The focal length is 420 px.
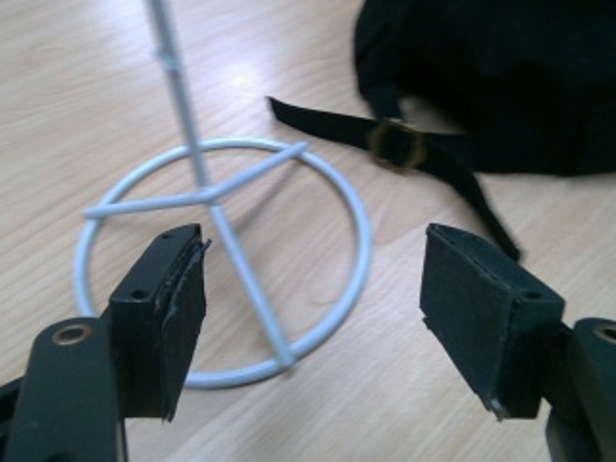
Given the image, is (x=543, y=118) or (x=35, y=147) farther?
(x=35, y=147)

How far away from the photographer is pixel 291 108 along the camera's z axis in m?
0.246

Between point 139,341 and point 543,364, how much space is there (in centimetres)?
6.8

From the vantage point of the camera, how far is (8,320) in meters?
0.171

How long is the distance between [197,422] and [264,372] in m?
0.030

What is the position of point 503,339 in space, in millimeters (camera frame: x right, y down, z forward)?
(33, 19, 75)

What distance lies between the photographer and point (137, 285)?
71 millimetres

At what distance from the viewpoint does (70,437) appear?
4.6 cm

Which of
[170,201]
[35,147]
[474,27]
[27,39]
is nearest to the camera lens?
[170,201]

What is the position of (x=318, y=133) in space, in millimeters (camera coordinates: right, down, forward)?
(6, -55, 240)

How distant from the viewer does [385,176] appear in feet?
0.728

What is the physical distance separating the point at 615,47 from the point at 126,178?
24.4 cm

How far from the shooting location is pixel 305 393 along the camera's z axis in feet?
0.512

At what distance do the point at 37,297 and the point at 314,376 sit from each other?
12.9 cm

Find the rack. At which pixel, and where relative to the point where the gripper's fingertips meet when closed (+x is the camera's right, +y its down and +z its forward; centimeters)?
(249,280), offset (-2.3, 1.2, 5.3)

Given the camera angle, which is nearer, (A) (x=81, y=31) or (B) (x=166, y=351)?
(B) (x=166, y=351)

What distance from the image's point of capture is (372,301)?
0.588 feet

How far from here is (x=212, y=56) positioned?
29.1cm
